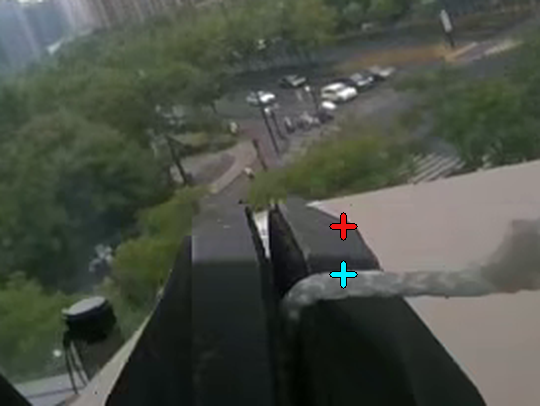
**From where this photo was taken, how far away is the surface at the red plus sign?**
Maybe 86 mm.

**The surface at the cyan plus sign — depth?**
Somewhere near 75 mm.

